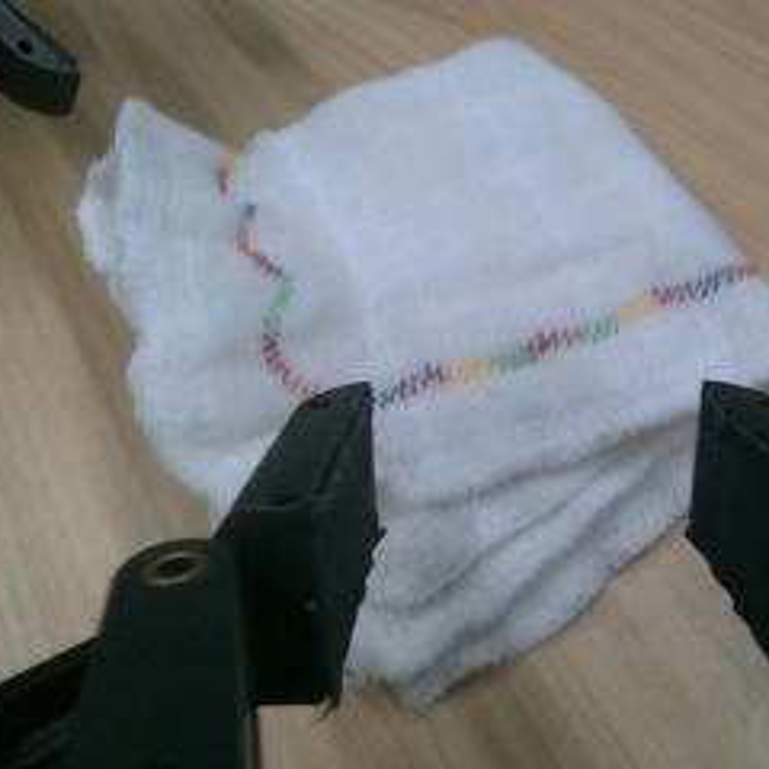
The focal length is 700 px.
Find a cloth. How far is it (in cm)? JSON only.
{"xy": [446, 245], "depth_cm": 16.6}
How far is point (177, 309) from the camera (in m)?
0.14
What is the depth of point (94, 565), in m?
0.15
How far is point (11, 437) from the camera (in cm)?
16.5
